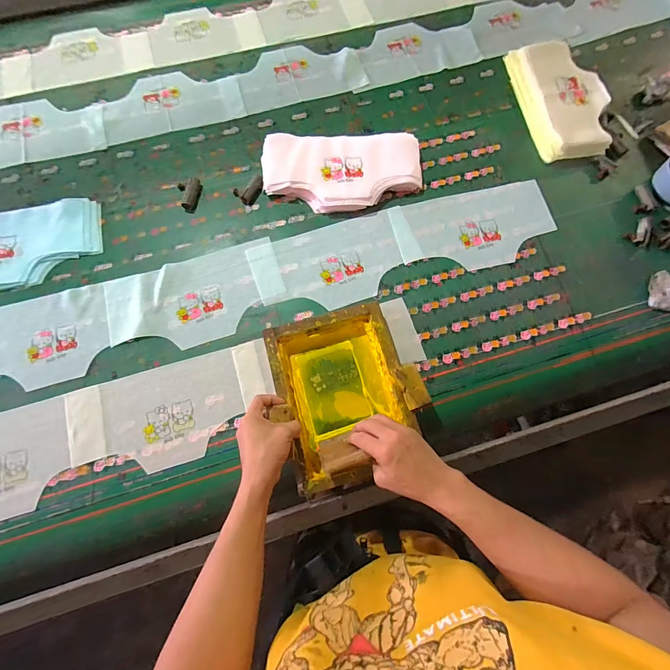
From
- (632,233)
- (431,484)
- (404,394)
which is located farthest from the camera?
(632,233)

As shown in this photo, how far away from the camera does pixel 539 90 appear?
726 millimetres

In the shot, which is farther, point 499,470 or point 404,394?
point 499,470

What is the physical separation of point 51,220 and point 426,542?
91.1cm

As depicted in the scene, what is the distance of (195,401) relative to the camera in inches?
22.52

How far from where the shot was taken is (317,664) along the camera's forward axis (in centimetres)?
26.0

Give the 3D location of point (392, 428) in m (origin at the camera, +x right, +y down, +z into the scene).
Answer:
(0.076, 0.124, 0.450)

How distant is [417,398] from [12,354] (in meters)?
0.696

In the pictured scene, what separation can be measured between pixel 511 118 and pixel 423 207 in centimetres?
31.2

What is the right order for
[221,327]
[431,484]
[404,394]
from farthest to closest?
[221,327]
[404,394]
[431,484]

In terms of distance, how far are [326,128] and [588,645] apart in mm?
865

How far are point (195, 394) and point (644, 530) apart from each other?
1.720 m

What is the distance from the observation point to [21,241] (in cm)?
64.5

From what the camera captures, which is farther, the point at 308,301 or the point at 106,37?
the point at 106,37

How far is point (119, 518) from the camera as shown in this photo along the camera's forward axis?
0.513 m

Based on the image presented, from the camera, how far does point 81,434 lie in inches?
21.78

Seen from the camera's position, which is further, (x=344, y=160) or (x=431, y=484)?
(x=344, y=160)

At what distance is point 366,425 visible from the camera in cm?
47.3

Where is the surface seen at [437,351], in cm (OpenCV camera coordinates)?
(18.4, 3.0, 60.8)

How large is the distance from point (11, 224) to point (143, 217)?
239 mm

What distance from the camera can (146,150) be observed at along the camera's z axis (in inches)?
28.54

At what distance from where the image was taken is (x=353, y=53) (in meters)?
0.785

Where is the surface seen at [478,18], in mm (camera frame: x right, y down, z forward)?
(358, -789, 847)
